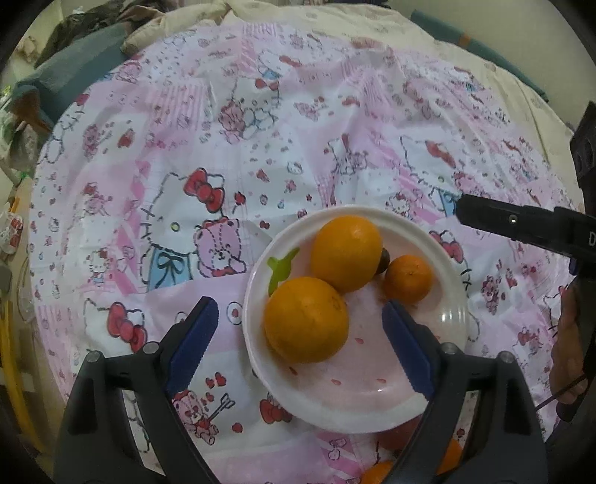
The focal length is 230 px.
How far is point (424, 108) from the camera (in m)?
0.298
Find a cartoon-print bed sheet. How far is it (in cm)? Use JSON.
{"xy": [218, 136], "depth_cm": 26.6}
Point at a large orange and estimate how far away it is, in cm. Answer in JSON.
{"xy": [346, 251], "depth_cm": 16.0}
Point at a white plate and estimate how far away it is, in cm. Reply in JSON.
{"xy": [361, 390], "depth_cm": 15.5}
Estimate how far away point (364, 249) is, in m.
0.163
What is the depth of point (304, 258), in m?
0.197
